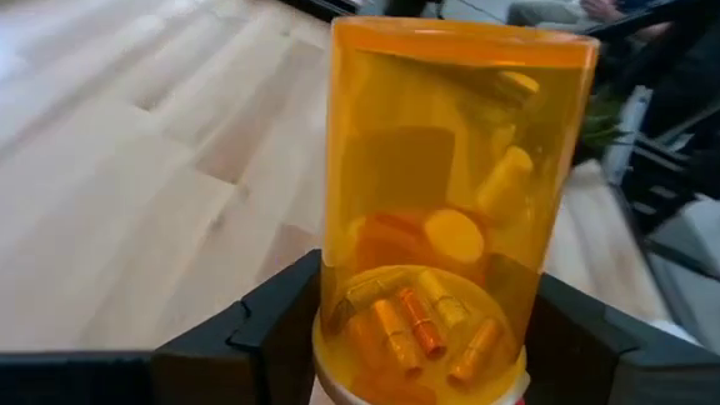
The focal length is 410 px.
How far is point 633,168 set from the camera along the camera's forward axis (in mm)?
665

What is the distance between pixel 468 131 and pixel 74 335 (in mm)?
241

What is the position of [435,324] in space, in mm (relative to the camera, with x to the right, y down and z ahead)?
(14, 22, 72)

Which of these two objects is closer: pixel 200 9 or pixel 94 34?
pixel 94 34

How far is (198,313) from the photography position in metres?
0.25

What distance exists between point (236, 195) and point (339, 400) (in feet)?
0.85

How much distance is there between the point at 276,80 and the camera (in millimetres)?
446

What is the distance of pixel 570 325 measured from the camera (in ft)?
0.23

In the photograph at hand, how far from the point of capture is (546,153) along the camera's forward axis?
62 millimetres

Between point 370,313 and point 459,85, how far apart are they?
0.04 meters

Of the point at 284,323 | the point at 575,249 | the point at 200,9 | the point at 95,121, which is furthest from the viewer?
the point at 200,9

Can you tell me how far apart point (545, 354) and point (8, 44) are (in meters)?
0.45

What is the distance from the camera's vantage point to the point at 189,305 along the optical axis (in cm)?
24.8

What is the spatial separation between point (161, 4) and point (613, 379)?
54.9 cm

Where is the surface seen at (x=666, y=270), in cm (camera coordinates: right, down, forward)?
(172.9, 38.4, 218.2)

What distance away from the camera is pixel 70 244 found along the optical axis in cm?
24.8

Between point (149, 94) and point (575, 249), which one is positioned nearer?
point (149, 94)

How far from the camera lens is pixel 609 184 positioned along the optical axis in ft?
1.89

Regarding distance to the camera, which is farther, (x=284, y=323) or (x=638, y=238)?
(x=638, y=238)

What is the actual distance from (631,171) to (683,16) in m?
0.25

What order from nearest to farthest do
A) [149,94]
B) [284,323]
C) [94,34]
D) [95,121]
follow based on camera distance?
[284,323] < [95,121] < [149,94] < [94,34]

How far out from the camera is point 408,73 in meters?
0.06

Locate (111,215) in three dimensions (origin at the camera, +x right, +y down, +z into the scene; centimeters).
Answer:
(-16.2, 0.9, 27.0)
